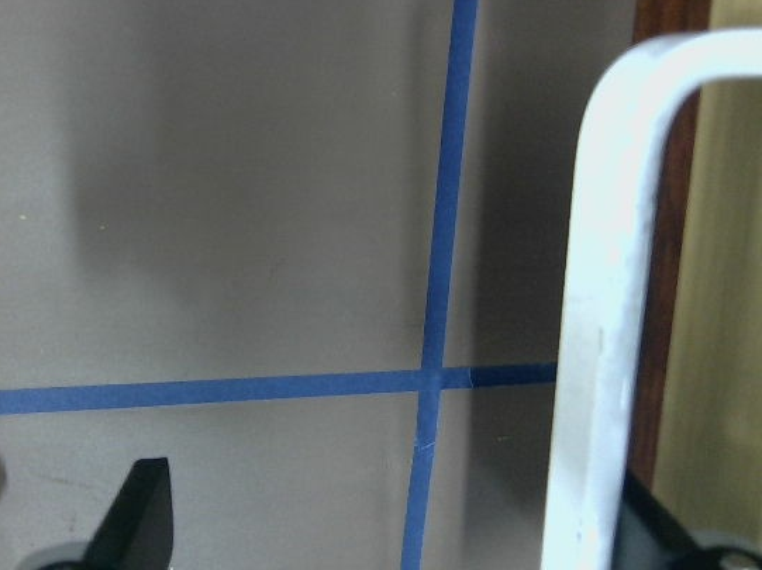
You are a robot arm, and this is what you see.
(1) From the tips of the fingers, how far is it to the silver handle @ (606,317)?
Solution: It's 68 millimetres.
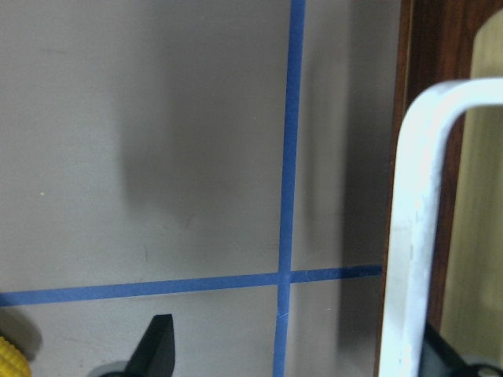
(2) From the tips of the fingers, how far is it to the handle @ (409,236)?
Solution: It's 68 millimetres.
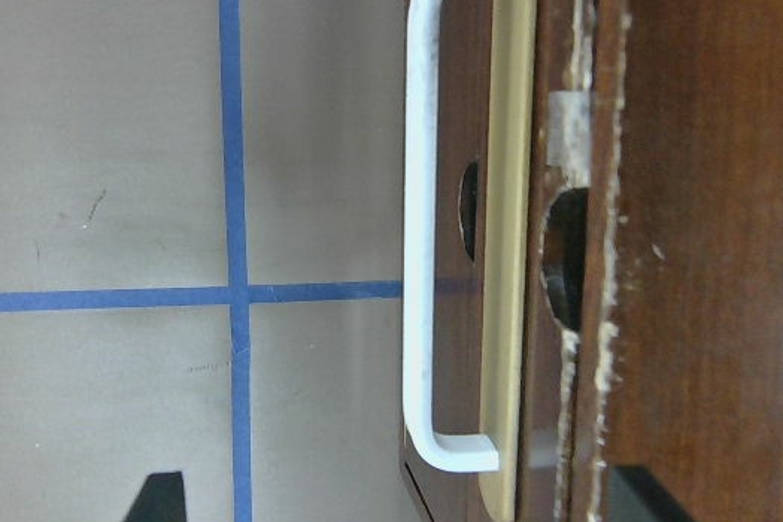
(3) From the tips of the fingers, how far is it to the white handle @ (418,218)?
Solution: It's 85 millimetres.
